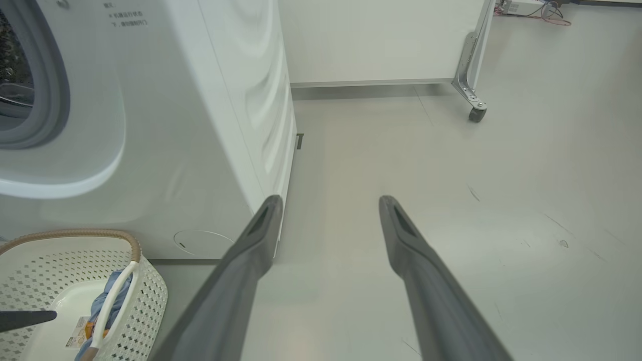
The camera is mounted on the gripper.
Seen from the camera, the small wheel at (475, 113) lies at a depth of 776 mm.
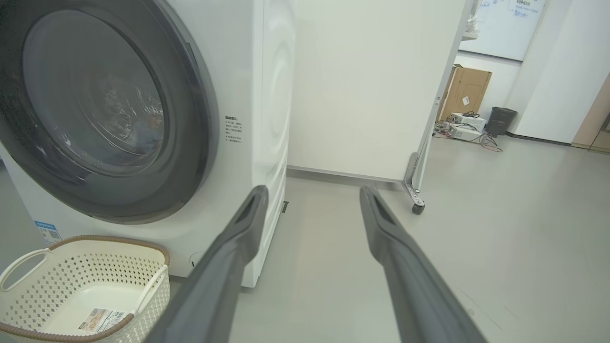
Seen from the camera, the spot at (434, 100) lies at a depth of 957 mm.
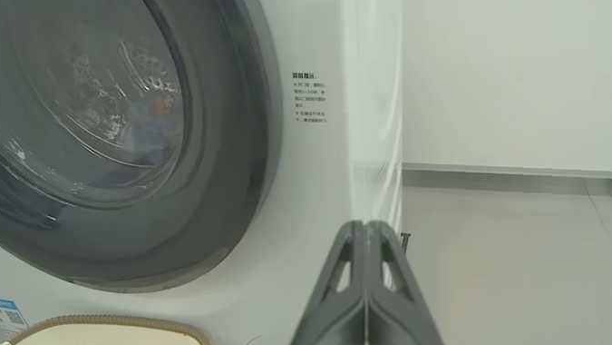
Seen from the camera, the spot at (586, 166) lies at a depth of 990 mm.
